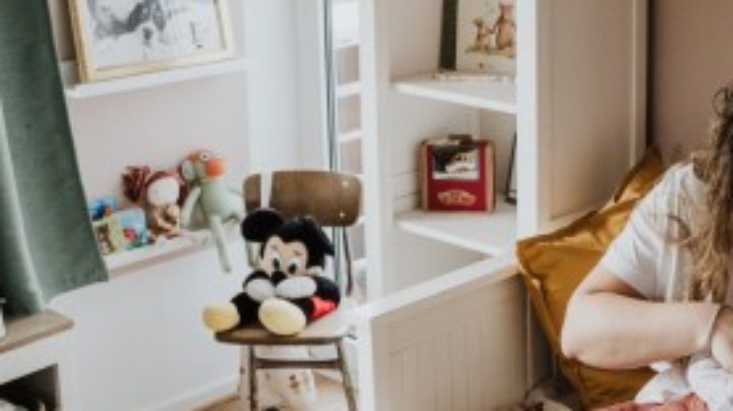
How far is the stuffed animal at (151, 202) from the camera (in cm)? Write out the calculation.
Opposite edges: (152, 167), (152, 239)
Real span: about 18.6 cm
Span in pixels = 239 - 167 = 72 px
Focal length: about 1400 px
Depth = focal length * real span / span in pixels = 1400 * 18.6 / 72 = 361.7 cm
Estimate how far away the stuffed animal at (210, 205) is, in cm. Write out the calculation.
Opposite edges: (222, 160), (220, 267)
Real span: about 28.3 cm
Span in pixels = sqrt((222 - 220)^2 + (267 - 160)^2) = 107 px
Depth = focal length * real span / span in pixels = 1400 * 28.3 / 107 = 370.3 cm
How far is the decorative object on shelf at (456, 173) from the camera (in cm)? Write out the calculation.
Opposite edges: (456, 134), (456, 213)
Real span: about 17.4 cm
Span in pixels = 213 - 134 = 79 px
Depth = focal length * real span / span in pixels = 1400 * 17.4 / 79 = 308.4 cm
